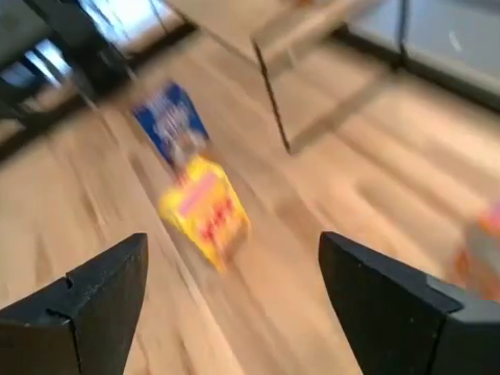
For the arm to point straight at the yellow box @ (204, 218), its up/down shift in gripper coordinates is 4 inches down.
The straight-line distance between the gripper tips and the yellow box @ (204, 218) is 10 inches.
